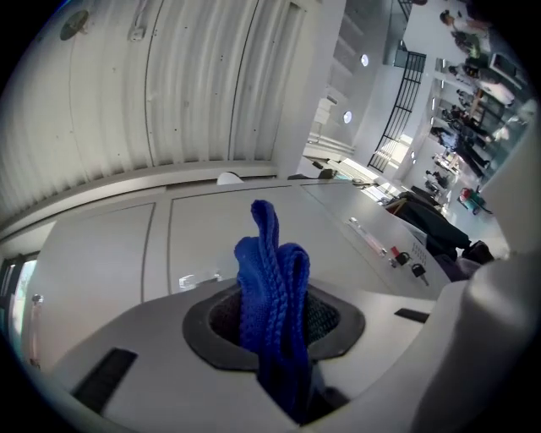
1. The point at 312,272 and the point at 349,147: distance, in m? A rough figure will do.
6.86 m.
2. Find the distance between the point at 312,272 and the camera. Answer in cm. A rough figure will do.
15 cm.
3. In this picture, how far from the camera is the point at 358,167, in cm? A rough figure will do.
455 cm.
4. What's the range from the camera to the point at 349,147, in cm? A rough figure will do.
501 cm.
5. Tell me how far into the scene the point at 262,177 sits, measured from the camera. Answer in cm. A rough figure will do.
138 cm.
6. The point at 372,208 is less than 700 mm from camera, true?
Yes.
